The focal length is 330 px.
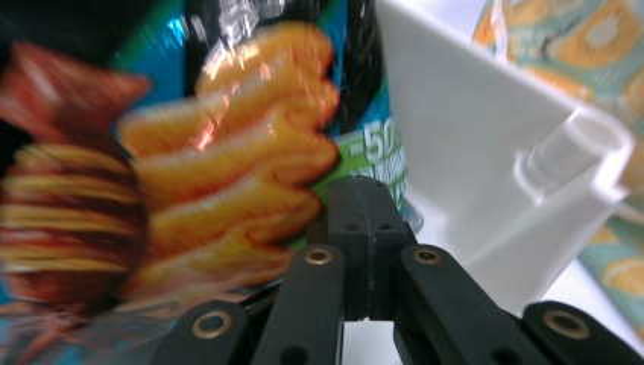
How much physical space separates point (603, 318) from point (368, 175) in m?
0.144

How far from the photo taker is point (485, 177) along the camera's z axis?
0.462 feet

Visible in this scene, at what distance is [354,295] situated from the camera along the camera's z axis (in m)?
0.081

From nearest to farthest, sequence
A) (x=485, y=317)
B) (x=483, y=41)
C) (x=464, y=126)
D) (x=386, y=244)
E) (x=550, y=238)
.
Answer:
(x=485, y=317) < (x=386, y=244) < (x=550, y=238) < (x=464, y=126) < (x=483, y=41)

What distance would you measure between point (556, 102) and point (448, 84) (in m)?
0.039

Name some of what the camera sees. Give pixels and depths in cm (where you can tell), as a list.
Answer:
- tray wall [471, 152]: 14.2 cm
- chips bag [228, 166]

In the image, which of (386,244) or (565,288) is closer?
(386,244)

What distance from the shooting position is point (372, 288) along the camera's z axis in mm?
81

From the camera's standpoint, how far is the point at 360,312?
3.23 inches

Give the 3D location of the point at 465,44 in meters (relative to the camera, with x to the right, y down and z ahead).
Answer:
(0.053, -0.051, 0.122)

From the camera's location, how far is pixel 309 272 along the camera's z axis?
0.219ft

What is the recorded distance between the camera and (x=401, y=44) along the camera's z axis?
0.458 ft

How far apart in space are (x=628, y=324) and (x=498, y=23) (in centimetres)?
18.5

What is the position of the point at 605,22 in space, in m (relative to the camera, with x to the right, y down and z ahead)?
(0.158, -0.090, 0.184)

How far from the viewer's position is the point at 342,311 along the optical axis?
6.1 cm

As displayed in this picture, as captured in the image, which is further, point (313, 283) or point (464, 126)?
point (464, 126)

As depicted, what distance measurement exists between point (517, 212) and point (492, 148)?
1.08 inches

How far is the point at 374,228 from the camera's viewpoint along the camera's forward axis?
0.081m
